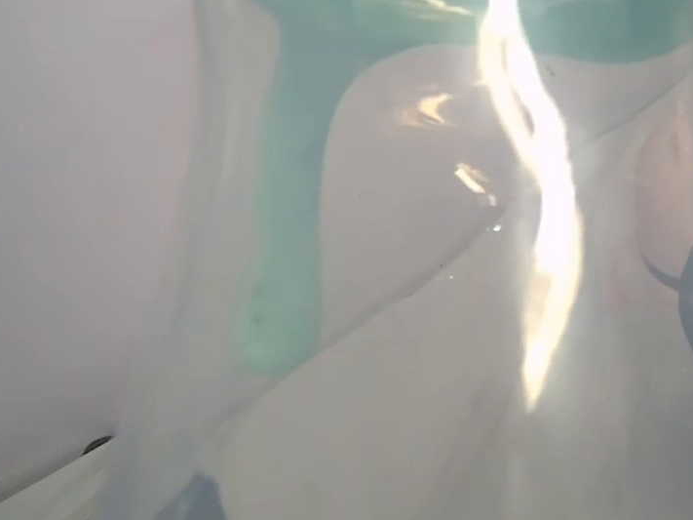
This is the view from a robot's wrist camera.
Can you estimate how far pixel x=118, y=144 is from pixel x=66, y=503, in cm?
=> 26.3 cm
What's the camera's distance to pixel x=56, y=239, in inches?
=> 23.1 in
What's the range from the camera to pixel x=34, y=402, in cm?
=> 64.7 cm
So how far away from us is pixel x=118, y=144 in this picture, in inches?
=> 22.2 in
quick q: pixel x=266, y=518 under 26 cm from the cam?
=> yes
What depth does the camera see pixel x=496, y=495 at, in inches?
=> 5.9 in
